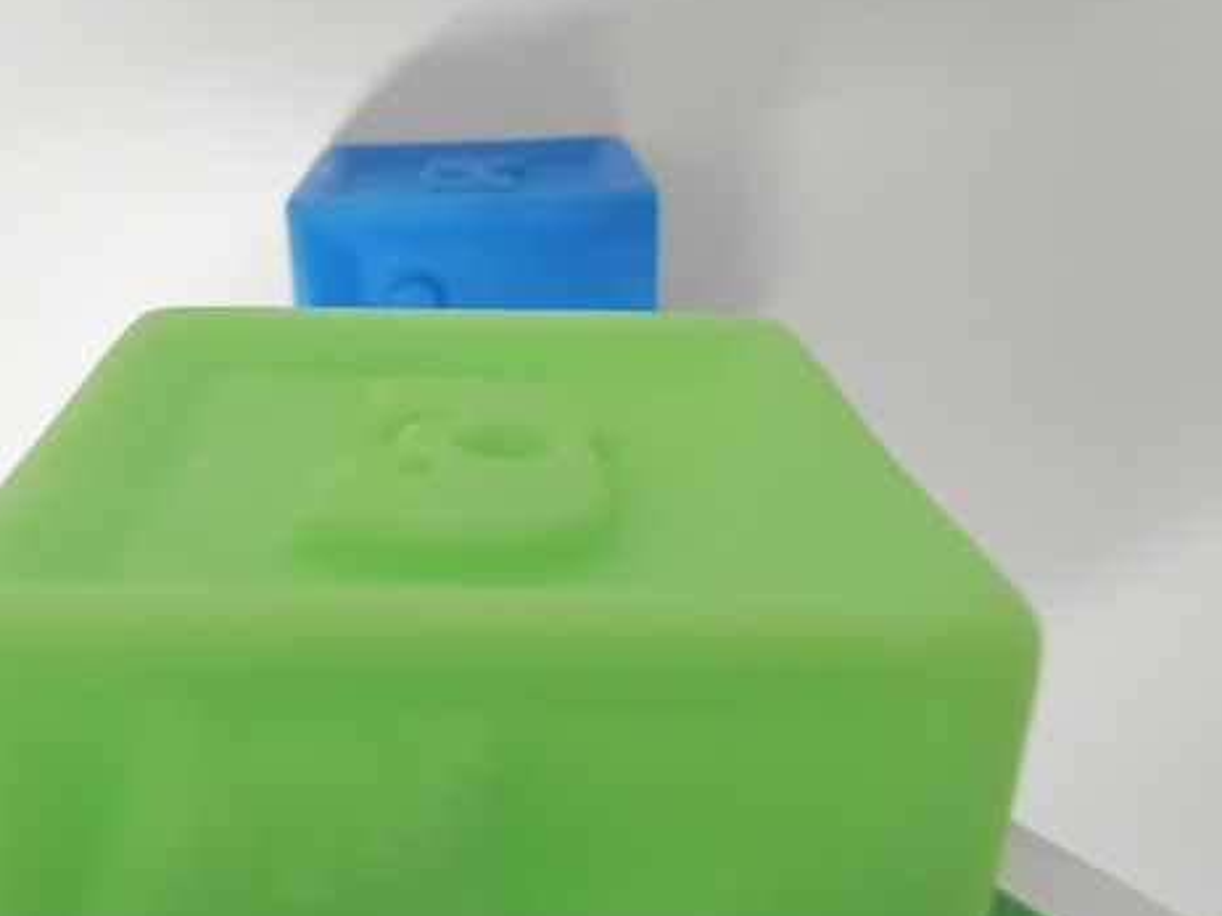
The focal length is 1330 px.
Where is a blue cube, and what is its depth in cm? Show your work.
Pixel: (542, 223)
Opposite edges: (289, 221), (655, 221)
Size in pixels = 655 - 289 = 366 px
Physical size ~ 5.3 cm
Depth = focal length * physical size / size in pixels = 1330 * 5.3 / 366 = 19.3 cm
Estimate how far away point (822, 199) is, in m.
0.242
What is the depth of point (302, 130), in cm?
23.9
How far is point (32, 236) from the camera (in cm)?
24.5
